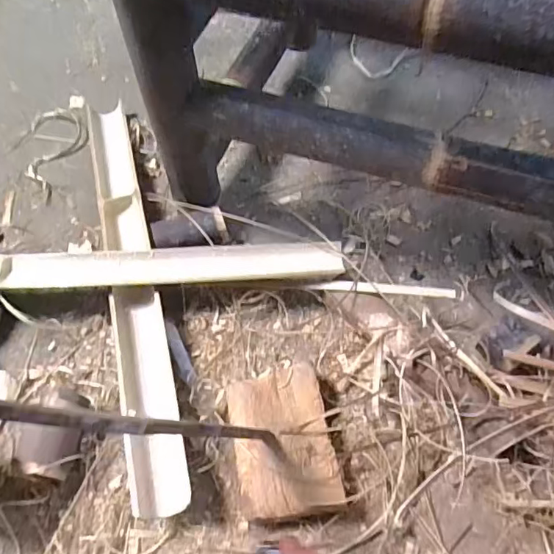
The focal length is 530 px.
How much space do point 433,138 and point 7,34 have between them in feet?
3.135

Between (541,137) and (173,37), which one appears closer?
(173,37)

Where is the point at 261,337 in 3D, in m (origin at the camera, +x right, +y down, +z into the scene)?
(-0.021, 0.082, 0.718)

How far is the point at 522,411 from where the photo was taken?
58.6 cm

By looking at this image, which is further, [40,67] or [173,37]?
[40,67]

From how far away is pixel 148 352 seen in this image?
67.8 cm

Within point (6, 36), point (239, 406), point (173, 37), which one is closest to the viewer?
point (173, 37)

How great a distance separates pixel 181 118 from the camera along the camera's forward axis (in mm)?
632

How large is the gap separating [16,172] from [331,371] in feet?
2.027

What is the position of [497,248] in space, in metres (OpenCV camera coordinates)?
(0.321, -0.041, 0.778)

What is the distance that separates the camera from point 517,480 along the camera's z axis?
60.6cm

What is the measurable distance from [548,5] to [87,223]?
66.9 cm

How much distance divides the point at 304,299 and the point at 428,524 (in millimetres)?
320

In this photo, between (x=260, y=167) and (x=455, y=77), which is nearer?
(x=260, y=167)

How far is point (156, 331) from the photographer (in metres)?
0.689

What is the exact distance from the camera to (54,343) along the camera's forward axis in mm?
724

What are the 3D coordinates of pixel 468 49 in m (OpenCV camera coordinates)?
(0.156, -0.185, 0.434)

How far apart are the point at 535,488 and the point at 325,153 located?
1.479 feet

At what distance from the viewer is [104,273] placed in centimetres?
72.5

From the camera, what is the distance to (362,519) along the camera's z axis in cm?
60.2

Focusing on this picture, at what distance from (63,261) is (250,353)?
28.2cm

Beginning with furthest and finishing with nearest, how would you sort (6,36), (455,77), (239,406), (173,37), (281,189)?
(6,36) > (455,77) > (281,189) > (239,406) > (173,37)

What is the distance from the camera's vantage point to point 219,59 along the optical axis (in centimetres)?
104.3
